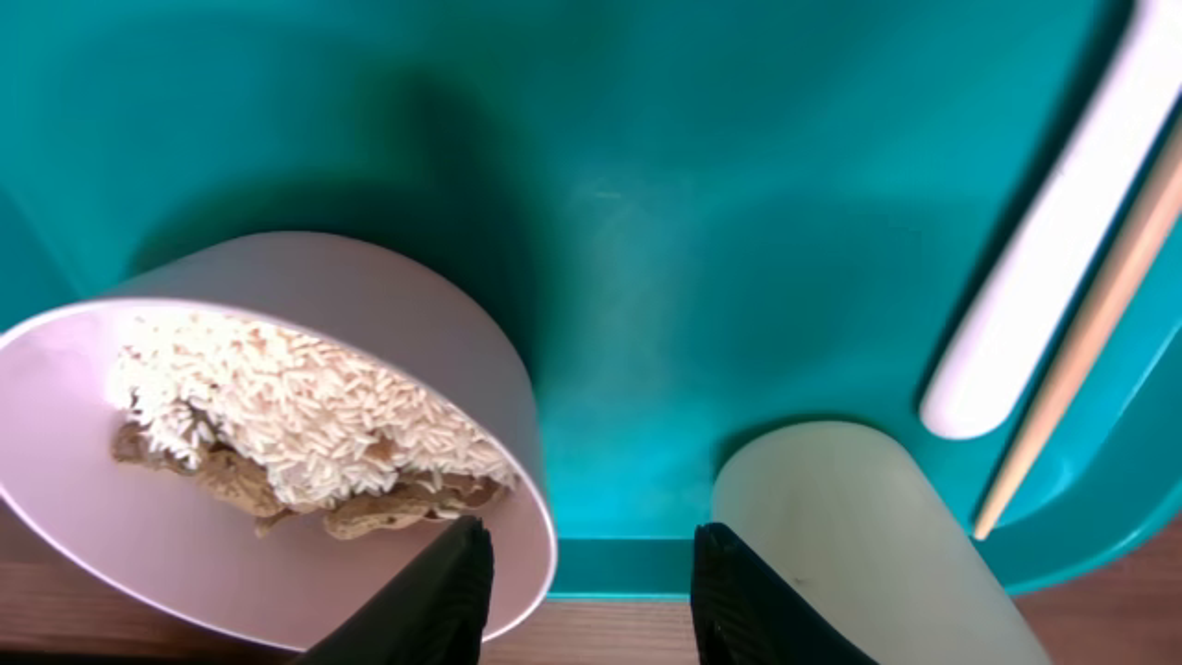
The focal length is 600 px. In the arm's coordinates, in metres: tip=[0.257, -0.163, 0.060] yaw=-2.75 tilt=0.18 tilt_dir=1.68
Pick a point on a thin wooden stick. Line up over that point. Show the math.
Thin wooden stick: pixel (1094, 338)
Going straight down, the gripper lands at: (604, 307)
Gap right in the picture ≈ 0.117 m
Gap up in the picture ≈ 0.000 m
Picture right, in the arm's axes = (cos(yaw), sin(yaw)) = (cos(-2.75), sin(-2.75)) = (-0.924, -0.382)
Picture up, in the arm's axes = (-sin(yaw), cos(yaw)) = (0.382, -0.924)
Move = gap right × picture right + gap up × picture up = 0.117 × (-0.924, -0.382) + 0.000 × (0.382, -0.924) = (-0.108, -0.045) m
Goal = tip + move = (0.257, -0.163) + (-0.108, -0.045) = (0.149, -0.208) m
Distance to move = √((-0.108)² + (-0.045)²) = 0.117 m
Lined up before moving (within 0.02 m)? 0.117 ≥ 0.02, so no
